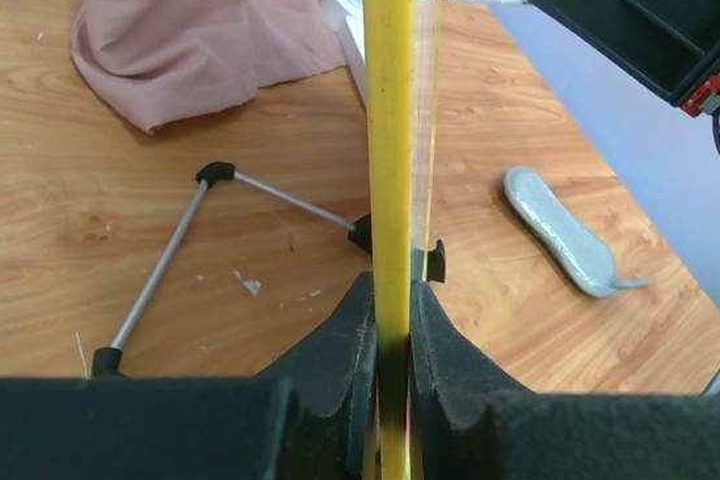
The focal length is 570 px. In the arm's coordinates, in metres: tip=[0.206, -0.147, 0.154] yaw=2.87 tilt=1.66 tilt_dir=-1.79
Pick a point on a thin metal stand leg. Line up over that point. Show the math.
Thin metal stand leg: at (146, 293)
Where the gripper would land: (192, 476)
Offset right in the image ≈ -0.046 m
Offset up in the image ≈ 0.075 m
Image right, in the arm's axes = (cos(yaw), sin(yaw)) = (cos(2.87), sin(2.87)) = (-0.963, 0.268)
Image up, in the arm's axes = (-sin(yaw), cos(yaw)) = (-0.268, -0.963)
Move = offset right × image right + offset up × image up = -0.046 × (-0.963, 0.268) + 0.075 × (-0.268, -0.963) = (0.024, -0.085) m
Target = tip + move = (0.206, -0.147) + (0.024, -0.085) = (0.230, -0.232) m
Length of the move = √(0.024² + (-0.085)²) = 0.088 m
Already lined up (within 0.02 m)? 0.088 ≥ 0.02, so no
